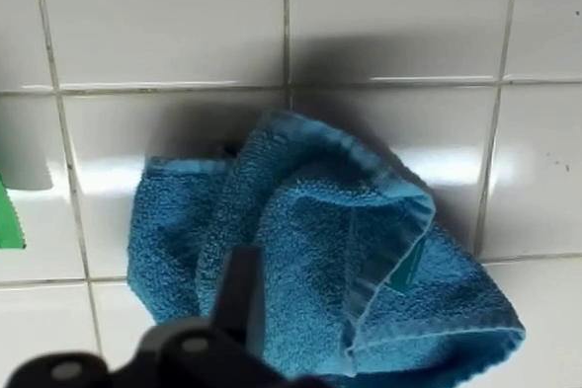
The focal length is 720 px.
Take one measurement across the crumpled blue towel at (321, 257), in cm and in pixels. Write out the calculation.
Real size ≈ 20.9 cm
Edge pixels: (141, 181), (523, 342)
Size in the image = √((523 - 141)² + (342 - 181)²) = 415 px
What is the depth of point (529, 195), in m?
0.412
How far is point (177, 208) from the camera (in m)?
0.349
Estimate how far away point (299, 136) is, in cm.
32.2
